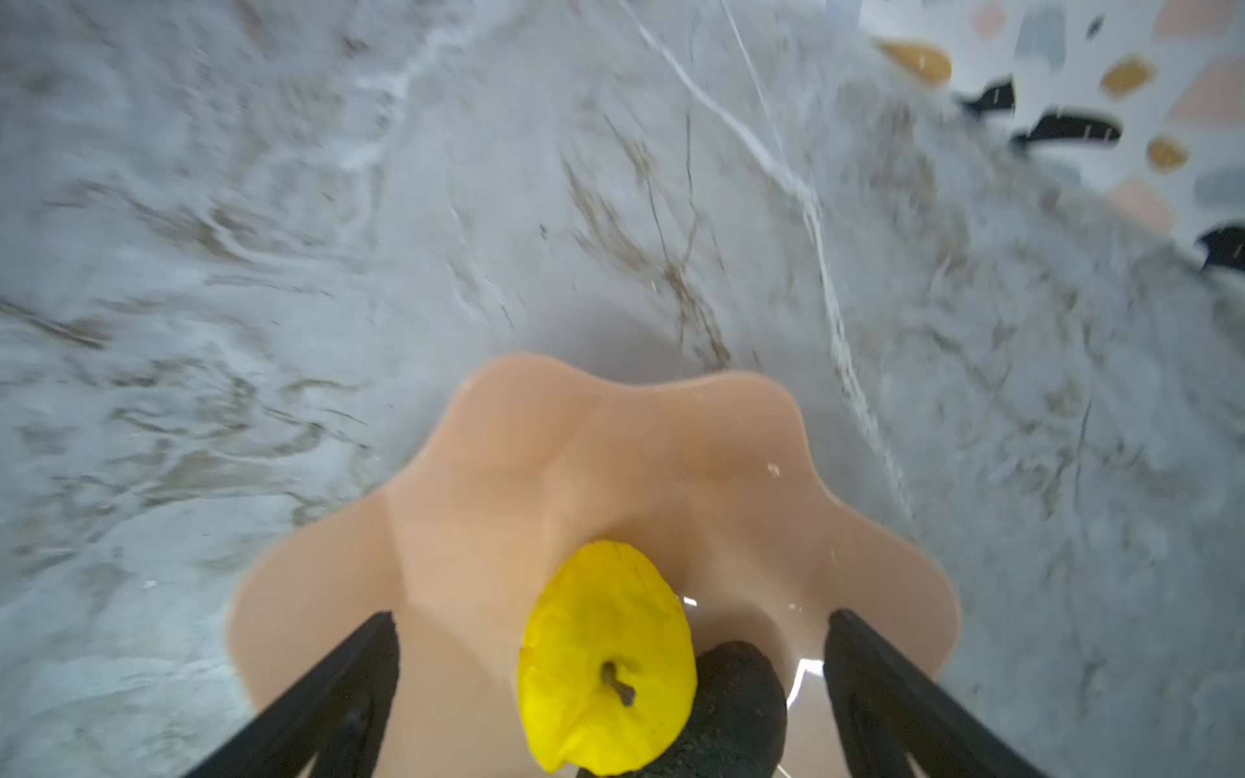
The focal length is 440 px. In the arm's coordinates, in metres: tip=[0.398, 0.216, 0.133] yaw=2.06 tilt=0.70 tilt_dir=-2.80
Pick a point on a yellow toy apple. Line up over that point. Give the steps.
Yellow toy apple: at (607, 660)
Going straight down, the gripper lands at: (589, 584)
Gap right in the picture ~ 0.006 m
Gap up in the picture ~ -0.021 m
Picture right, in the arm's axes = (cos(yaw), sin(yaw)) = (cos(2.06), sin(2.06)) = (-0.470, 0.883)
Picture up, in the arm's axes = (-sin(yaw), cos(yaw)) = (-0.883, -0.470)
Move = gap right * picture right + gap up * picture up = 0.006 * (-0.470, 0.883) + (-0.021) * (-0.883, -0.470) = (0.016, 0.015) m
New position = tip + move = (0.398, 0.216) + (0.016, 0.015) = (0.414, 0.231) m
Length of the move = sqrt(0.016**2 + 0.015**2) = 0.022 m
Lined up before moving (within 0.02 m)? 0.022 >= 0.02, so no
